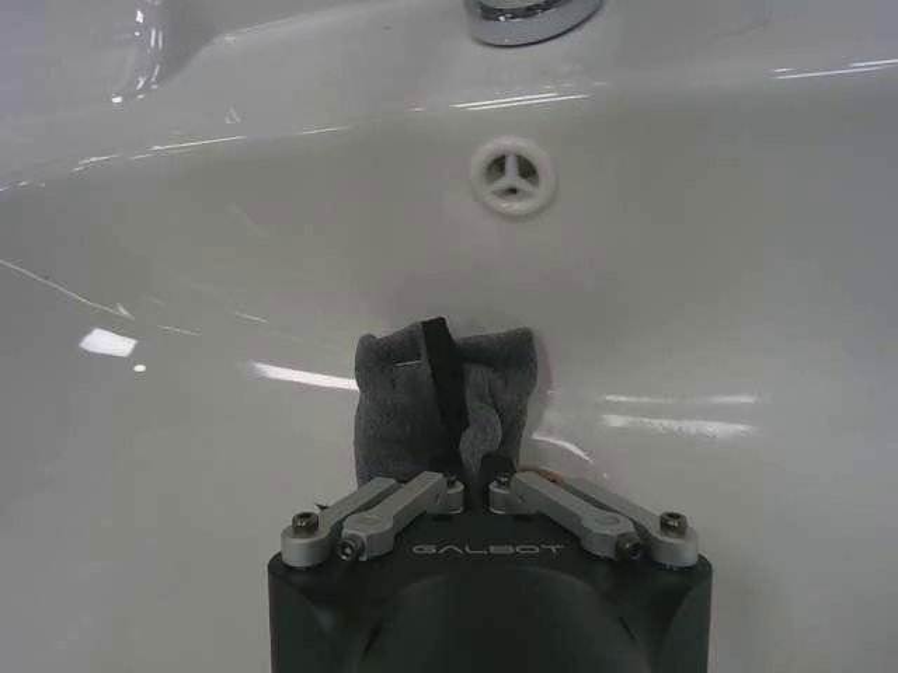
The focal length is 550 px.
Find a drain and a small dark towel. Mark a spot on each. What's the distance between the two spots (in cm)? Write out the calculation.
Drain: at (512, 175), depth ≈ 17.6 cm
Small dark towel: at (456, 426), depth ≈ 18.3 cm
Difference across the image ≈ 8.4 cm
Depth difference = 18.3 - 17.6 = 0.7 cm
Straight-line distance = √(difference across the image² + depth difference²) = √(8.4² + 0.7²) = 8.4 cm
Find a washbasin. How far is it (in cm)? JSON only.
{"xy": [211, 225], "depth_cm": 23.2}
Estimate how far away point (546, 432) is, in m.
0.202
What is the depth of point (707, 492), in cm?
17.6
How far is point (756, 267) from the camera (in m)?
0.164
